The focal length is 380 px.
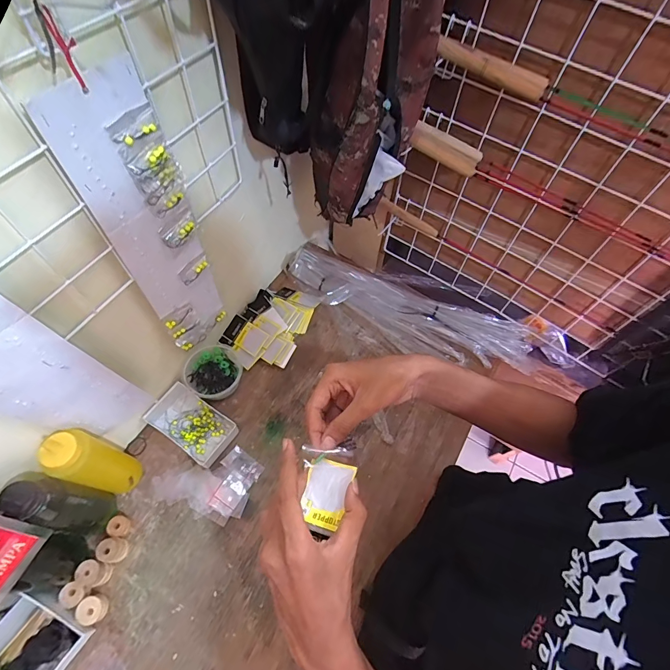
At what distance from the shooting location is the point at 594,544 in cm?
27.1

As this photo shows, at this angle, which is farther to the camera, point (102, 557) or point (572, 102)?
point (102, 557)

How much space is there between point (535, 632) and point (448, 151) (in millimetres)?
573

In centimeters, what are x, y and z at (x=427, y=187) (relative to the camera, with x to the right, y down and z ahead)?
(16.7, -26.5, 69.4)

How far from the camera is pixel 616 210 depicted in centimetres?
53.8

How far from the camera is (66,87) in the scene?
1.015ft

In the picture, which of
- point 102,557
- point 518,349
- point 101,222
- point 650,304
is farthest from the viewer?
point 518,349

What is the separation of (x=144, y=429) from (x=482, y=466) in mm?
580

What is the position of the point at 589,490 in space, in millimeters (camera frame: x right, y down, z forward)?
(209, 128, 308)

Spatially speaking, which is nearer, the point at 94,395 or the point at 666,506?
the point at 666,506

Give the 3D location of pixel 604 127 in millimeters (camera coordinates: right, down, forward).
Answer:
(332, -254, 470)

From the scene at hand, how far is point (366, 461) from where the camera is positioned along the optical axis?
659mm

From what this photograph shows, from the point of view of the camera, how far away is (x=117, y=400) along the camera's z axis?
52.4 cm

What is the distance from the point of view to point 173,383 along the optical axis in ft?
2.141

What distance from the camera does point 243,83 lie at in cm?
47.6

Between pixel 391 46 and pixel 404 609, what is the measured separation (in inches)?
25.90

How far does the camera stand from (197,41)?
405 millimetres

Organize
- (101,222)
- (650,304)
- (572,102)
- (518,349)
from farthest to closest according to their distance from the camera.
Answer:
(518,349)
(650,304)
(572,102)
(101,222)

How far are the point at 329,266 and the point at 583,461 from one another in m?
0.558

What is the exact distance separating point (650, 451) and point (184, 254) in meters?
0.525

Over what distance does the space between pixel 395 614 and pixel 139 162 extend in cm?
57.0

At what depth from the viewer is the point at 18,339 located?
355 mm

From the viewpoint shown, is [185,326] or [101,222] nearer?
[101,222]
